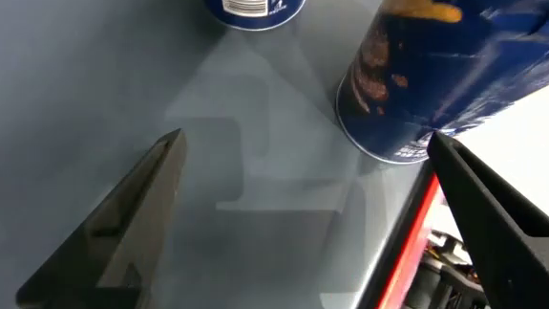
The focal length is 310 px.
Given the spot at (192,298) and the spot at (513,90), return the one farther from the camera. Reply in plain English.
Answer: The spot at (192,298), I'd say.
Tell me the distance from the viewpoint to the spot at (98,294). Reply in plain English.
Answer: The spot at (98,294) sits about 64 mm away.
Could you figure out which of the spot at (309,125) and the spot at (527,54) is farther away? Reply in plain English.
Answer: The spot at (309,125) sits farther back.
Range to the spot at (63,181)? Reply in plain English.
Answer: 162 mm from the camera.
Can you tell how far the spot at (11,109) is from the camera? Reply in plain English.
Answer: I'd estimate 173 mm.
